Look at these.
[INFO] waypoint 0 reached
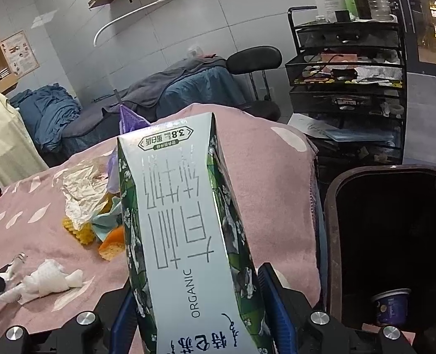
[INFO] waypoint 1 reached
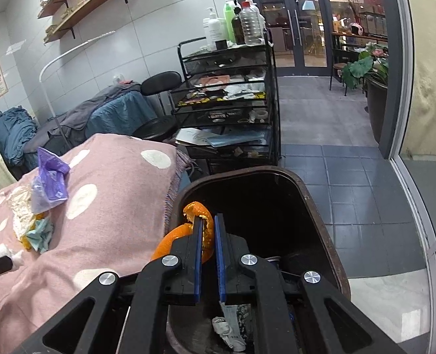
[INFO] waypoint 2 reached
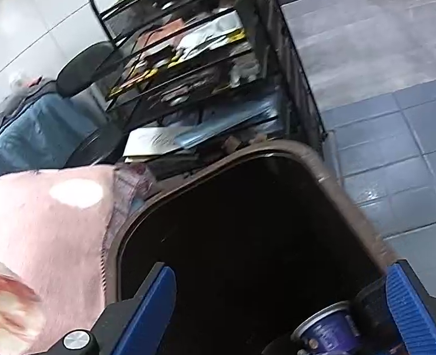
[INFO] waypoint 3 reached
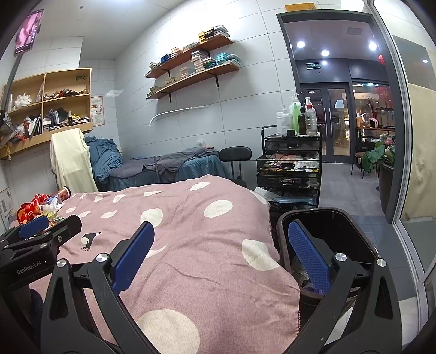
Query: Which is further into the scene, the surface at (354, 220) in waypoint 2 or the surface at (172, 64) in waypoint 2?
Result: surface at (172, 64) in waypoint 2
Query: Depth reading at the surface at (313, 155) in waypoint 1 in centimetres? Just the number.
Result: 140.5
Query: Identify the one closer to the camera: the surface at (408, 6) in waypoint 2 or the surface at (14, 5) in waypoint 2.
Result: surface at (14, 5) in waypoint 2
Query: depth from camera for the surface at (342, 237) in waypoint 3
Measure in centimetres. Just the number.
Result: 35.4
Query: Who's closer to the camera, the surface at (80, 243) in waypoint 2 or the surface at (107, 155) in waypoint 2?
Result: surface at (80, 243) in waypoint 2
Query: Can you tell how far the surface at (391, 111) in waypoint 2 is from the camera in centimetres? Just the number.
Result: 135.5
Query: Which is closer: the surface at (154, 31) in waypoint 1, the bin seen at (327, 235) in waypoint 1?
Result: bin seen at (327, 235) in waypoint 1
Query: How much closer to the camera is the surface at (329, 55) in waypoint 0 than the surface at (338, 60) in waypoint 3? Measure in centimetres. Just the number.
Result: 207.5
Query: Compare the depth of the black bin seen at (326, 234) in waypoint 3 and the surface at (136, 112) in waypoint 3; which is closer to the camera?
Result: black bin seen at (326, 234) in waypoint 3
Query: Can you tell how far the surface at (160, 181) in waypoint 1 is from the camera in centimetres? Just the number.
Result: 37.0
